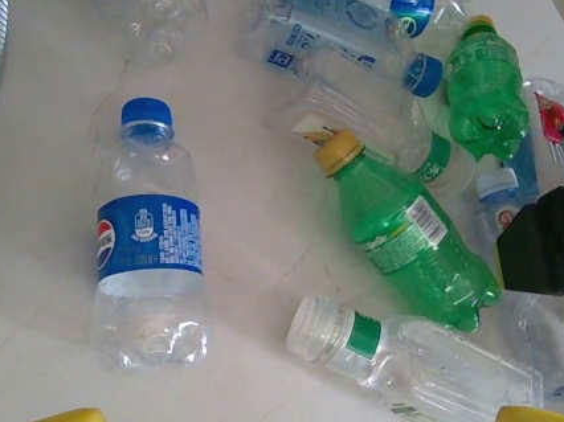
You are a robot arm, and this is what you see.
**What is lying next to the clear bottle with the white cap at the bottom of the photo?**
A green bottle with a yellow cap is lying just above it.

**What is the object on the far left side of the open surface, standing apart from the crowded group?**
It is a clear plastic bottle with a blue cap and a blue label.

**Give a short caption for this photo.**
Empty plastic bottles on a pale surface

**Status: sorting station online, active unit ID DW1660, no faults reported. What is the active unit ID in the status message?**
DW1660

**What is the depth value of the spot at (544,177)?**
Approx. 43.0 cm.

